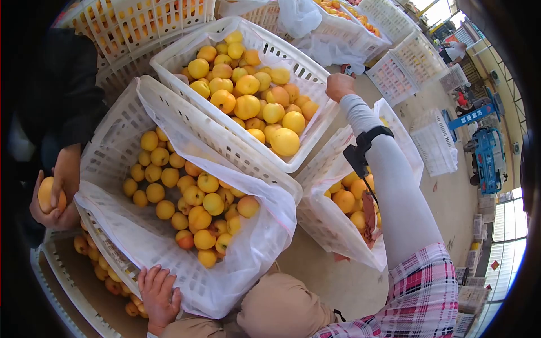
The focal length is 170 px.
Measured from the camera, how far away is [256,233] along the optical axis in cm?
33.6

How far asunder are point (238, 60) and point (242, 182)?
0.49 metres

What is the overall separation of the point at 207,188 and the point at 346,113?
0.42 m

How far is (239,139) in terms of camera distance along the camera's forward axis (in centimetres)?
33.3

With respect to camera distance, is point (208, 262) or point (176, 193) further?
point (176, 193)

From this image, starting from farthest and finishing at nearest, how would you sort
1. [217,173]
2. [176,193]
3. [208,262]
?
[176,193] > [208,262] > [217,173]

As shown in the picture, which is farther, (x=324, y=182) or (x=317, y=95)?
(x=317, y=95)

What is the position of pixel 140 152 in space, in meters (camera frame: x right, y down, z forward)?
(-0.451, -0.073, 0.467)

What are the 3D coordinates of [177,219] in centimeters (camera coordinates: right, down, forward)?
(-30.5, 14.8, 49.0)

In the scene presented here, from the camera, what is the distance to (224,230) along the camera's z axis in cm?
51.2

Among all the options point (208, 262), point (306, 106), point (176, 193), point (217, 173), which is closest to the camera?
point (217, 173)

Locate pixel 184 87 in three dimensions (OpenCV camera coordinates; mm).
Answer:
(-197, -198, 322)

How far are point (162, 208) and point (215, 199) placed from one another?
19.5cm

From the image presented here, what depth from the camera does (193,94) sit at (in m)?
0.33

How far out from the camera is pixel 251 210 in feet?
1.67

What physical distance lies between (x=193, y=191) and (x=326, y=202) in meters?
0.37

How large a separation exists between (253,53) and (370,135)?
0.48 m

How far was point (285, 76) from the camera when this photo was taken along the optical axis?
19.90 inches

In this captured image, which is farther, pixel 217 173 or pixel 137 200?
pixel 137 200

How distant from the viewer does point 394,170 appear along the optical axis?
7.99 inches

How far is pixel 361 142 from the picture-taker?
0.924 feet

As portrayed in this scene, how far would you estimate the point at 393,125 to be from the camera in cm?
54.7

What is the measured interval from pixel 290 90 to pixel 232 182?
0.36 meters
